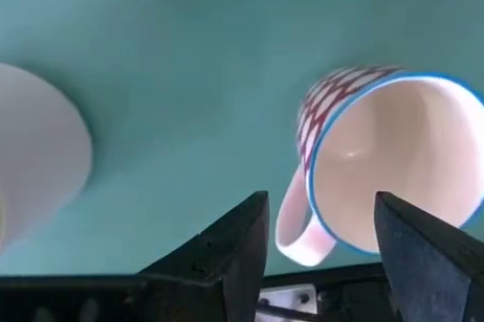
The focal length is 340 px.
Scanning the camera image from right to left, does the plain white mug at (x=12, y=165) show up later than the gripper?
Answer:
yes
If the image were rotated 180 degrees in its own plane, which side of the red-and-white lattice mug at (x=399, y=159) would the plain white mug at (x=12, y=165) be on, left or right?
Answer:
right
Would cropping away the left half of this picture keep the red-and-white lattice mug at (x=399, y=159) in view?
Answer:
yes
